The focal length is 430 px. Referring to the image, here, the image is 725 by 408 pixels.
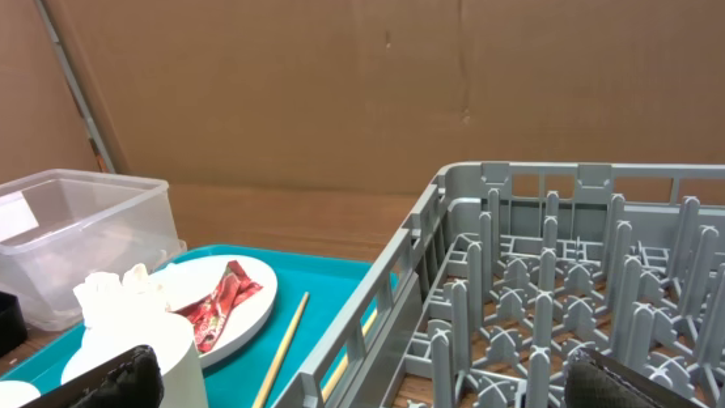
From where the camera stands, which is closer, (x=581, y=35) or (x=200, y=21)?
(x=581, y=35)

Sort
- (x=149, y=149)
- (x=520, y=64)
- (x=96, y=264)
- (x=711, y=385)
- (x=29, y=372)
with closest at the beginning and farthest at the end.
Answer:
(x=711, y=385), (x=29, y=372), (x=96, y=264), (x=520, y=64), (x=149, y=149)

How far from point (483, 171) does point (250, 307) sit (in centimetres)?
28.2

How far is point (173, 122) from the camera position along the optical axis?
0.84 meters

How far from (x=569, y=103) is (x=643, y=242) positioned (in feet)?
0.66

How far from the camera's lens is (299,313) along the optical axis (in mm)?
415

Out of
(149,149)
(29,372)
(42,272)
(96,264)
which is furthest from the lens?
(149,149)

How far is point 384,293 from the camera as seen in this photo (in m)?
0.30

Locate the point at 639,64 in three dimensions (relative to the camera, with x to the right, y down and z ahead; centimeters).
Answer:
(31.2, -15.7, 47.9)

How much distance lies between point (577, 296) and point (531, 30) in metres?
0.32

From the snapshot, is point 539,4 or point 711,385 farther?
point 539,4

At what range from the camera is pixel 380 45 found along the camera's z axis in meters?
0.60

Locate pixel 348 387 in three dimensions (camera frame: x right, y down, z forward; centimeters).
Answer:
(-0.8, 10.8, 24.5)

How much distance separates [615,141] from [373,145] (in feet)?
1.07

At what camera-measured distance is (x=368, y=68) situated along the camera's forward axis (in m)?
0.62

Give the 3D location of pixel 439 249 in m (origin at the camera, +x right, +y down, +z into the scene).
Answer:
(0.078, 0.046, 0.430)

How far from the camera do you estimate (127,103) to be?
2.898ft

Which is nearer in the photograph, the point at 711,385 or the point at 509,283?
the point at 711,385

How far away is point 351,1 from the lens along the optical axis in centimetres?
58.8

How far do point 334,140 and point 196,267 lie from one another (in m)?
0.30

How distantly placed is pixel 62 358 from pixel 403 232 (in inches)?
13.88

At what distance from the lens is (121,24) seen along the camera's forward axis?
79.8cm

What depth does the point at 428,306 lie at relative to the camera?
0.38 meters
